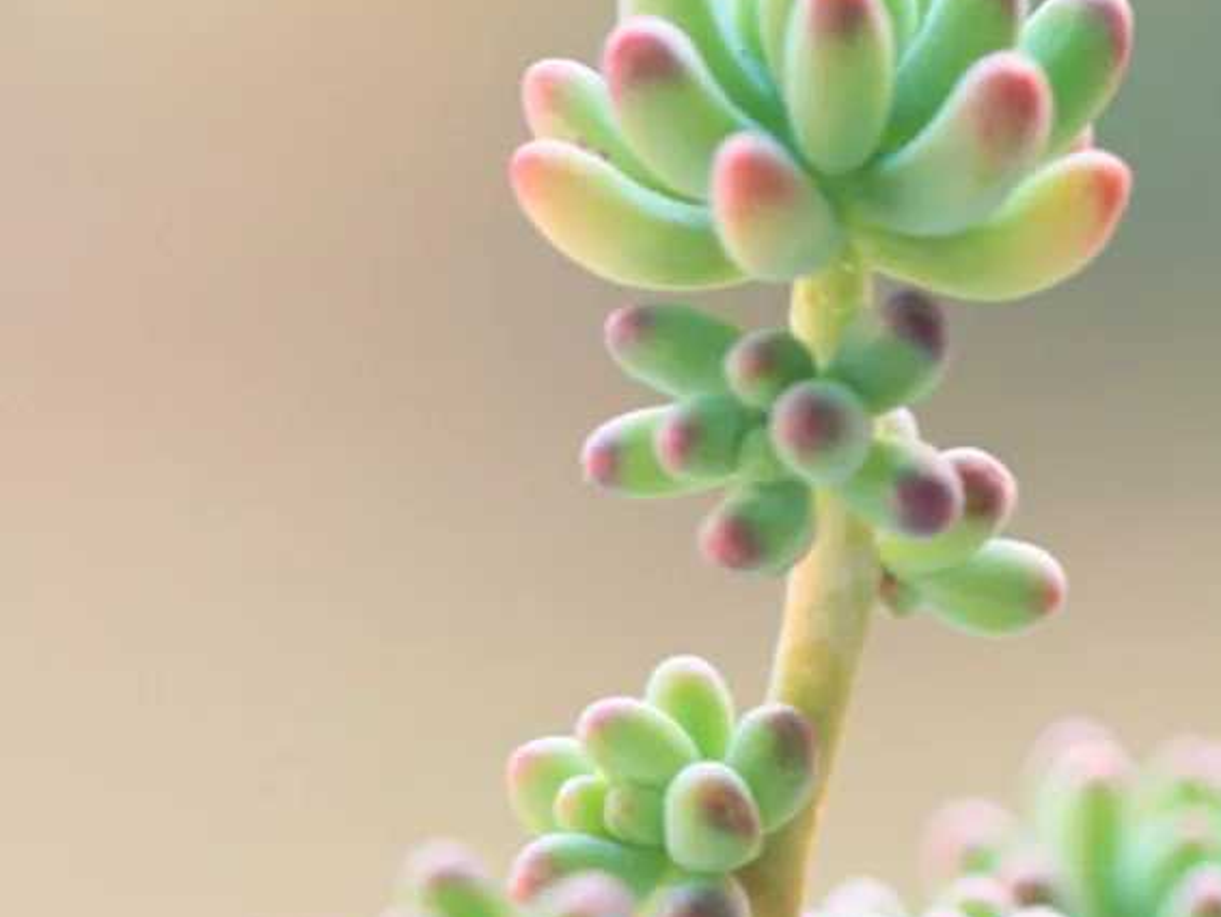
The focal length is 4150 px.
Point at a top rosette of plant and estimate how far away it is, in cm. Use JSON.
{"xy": [831, 111], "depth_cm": 21.8}
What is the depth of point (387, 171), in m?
0.394
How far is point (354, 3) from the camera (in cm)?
39.1
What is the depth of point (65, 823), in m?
0.394
